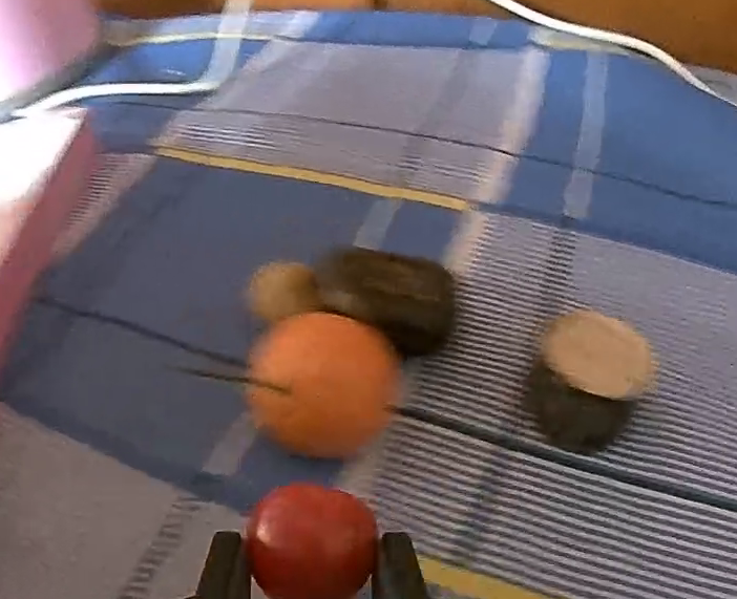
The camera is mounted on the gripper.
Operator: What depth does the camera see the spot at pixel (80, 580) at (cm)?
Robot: 15.4 cm
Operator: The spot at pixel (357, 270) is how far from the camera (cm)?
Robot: 20.3 cm
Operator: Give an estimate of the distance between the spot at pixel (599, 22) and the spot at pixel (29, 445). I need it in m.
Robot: 0.417 m
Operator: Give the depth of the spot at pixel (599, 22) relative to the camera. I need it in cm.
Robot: 39.5 cm
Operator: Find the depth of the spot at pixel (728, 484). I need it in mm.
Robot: 165 mm
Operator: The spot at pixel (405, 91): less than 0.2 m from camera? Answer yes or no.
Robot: no
